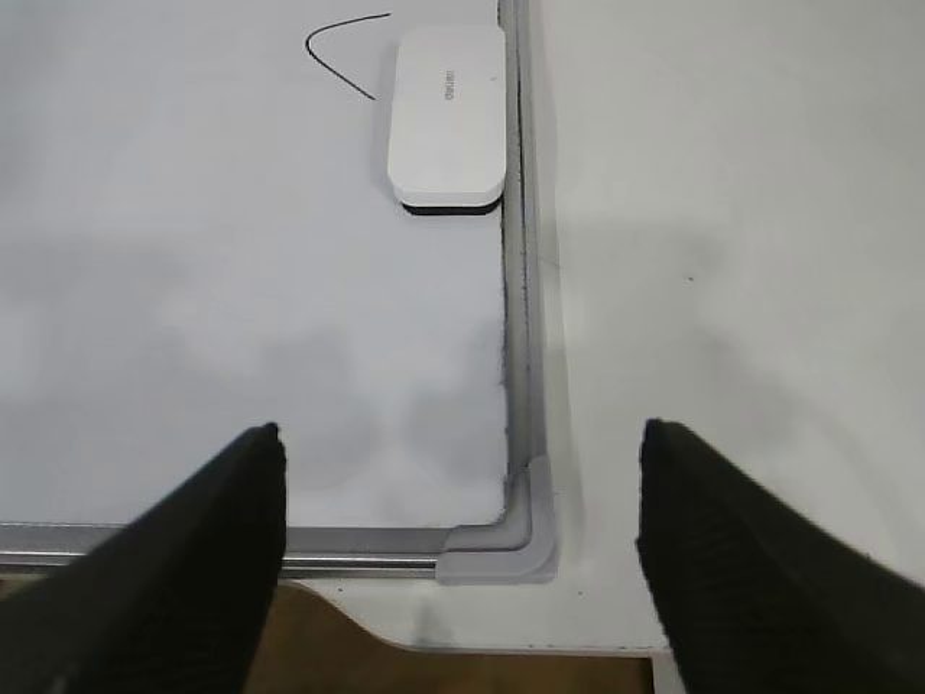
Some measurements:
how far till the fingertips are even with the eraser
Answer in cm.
29.7 centimeters

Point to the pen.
not in view

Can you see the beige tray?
no

